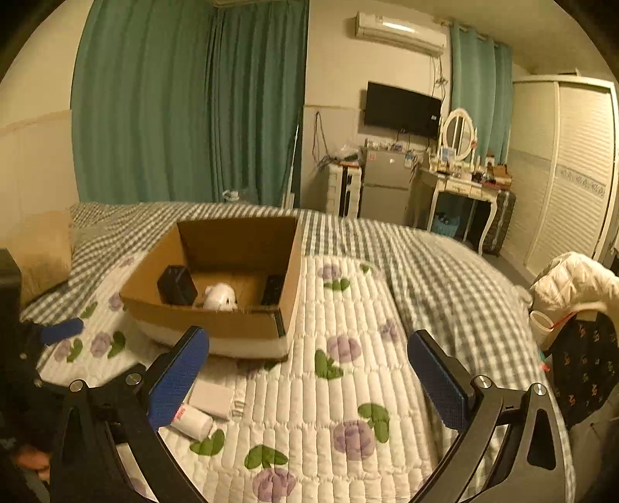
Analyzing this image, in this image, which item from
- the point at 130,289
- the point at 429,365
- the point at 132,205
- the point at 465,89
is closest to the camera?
the point at 429,365

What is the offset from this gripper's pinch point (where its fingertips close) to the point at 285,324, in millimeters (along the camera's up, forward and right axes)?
(-30, 114, -26)

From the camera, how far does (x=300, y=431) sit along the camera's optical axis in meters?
0.209

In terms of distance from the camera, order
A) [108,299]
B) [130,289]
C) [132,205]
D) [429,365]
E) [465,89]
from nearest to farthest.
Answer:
[429,365], [130,289], [108,299], [132,205], [465,89]

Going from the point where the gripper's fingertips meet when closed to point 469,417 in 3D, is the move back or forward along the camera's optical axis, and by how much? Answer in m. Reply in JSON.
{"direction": "back", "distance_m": 0.078}

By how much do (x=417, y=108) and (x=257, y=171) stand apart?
1.668 metres

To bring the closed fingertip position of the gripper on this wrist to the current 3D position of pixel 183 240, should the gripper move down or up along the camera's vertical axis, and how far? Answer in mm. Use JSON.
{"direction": "up", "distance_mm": 72}

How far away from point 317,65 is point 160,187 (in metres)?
1.716

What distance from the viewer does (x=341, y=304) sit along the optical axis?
36.0 centimetres

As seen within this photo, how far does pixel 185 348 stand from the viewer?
8.3cm

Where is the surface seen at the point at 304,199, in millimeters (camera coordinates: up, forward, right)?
(589, 2295, -48)

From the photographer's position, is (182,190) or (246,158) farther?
(246,158)

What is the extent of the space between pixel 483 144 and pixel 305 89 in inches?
73.02

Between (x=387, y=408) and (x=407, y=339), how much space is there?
105 mm

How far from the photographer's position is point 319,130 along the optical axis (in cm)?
197.0

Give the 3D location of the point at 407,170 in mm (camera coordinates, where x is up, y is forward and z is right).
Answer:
(743, 1759, 815)

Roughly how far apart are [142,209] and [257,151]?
174.4 cm

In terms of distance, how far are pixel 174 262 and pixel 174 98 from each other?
169.1cm

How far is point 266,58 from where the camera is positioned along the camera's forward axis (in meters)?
1.623

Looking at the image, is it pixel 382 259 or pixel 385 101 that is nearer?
pixel 382 259

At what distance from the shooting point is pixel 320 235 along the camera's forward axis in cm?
52.6

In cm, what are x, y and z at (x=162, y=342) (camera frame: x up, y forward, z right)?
(-11.6, 27.5, -20.5)

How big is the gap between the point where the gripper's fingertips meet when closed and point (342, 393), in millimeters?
163

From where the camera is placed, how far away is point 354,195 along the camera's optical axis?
1834mm

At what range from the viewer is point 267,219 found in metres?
0.365

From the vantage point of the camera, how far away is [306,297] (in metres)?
0.376

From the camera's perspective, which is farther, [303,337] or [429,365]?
[303,337]
